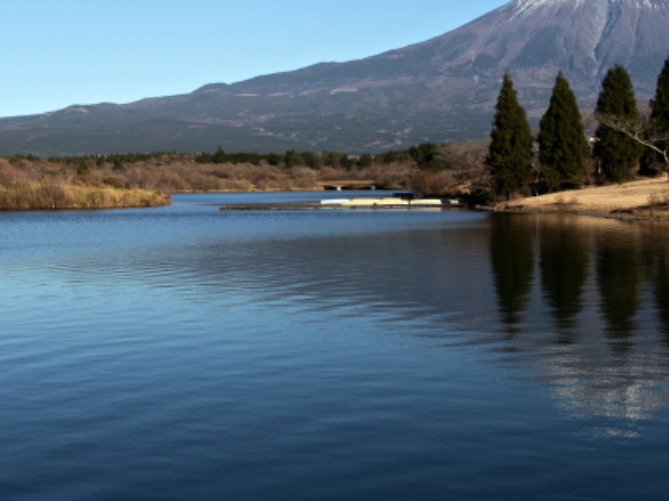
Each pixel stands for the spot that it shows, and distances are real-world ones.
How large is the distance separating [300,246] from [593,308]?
2495cm

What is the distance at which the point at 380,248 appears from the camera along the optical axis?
45483 millimetres

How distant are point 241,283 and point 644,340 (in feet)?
50.4

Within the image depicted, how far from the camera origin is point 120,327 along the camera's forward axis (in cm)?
2265

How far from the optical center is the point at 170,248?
1910 inches

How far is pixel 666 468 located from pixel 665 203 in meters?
59.1

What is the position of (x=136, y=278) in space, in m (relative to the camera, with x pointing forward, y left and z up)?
(33.64, 6.71, -0.93)

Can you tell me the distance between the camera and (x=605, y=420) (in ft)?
43.4

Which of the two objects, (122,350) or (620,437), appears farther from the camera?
(122,350)

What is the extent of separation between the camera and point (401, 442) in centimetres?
1242

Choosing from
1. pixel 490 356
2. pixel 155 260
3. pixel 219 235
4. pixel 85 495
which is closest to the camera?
pixel 85 495

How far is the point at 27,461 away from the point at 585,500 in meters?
6.56

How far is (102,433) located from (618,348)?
10.1m

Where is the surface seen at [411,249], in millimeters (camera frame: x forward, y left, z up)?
(44230, -3488, 43)

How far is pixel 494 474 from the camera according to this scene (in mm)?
10987

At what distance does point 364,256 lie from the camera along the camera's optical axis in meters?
41.3

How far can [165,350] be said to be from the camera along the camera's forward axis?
19572 millimetres

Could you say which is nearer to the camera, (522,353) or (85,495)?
(85,495)

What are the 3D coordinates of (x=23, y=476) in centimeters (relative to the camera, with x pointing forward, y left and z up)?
(1151, 354, -256)

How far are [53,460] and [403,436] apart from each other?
4305mm

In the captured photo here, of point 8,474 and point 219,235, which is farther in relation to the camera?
point 219,235

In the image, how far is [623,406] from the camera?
1403cm

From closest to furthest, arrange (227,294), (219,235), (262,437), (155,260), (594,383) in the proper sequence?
1. (262,437)
2. (594,383)
3. (227,294)
4. (155,260)
5. (219,235)
